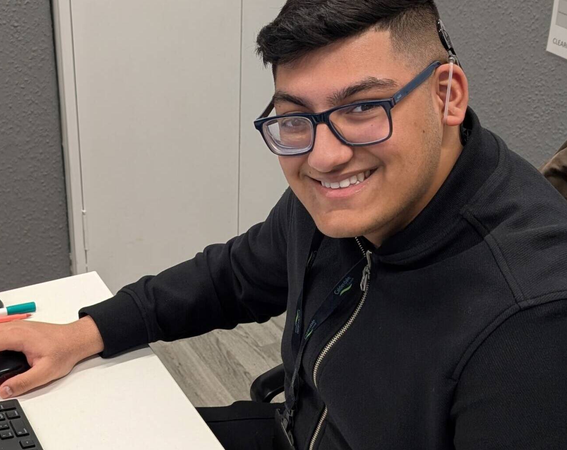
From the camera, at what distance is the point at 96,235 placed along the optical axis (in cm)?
237

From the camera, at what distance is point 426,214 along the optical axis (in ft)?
3.19

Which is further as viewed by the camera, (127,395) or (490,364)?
(127,395)

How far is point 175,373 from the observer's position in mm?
2324

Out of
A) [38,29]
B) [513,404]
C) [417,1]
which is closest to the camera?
[513,404]

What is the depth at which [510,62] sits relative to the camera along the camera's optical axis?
221 centimetres

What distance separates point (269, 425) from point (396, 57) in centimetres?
66

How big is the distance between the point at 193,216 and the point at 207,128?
26 centimetres

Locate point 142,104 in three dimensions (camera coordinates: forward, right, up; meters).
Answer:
(2.29, -0.37, 0.31)

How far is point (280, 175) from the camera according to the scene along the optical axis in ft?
8.54

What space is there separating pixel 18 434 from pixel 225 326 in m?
0.40

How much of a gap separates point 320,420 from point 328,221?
269mm

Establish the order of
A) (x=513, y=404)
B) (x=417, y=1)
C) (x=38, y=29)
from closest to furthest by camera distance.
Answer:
(x=513, y=404), (x=417, y=1), (x=38, y=29)

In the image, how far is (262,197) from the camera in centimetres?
260

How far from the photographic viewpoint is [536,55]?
7.00ft

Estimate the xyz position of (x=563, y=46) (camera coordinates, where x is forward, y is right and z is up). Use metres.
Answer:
(2.04, 0.64, 0.41)

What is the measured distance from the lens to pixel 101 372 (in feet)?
3.97

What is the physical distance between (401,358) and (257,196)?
165cm

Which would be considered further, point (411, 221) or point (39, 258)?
point (39, 258)

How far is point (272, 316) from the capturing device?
1.40m

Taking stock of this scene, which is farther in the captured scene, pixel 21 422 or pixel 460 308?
pixel 21 422

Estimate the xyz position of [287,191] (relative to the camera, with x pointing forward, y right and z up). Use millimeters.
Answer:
(1302, 6, 50)

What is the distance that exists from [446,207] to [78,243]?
61.8 inches
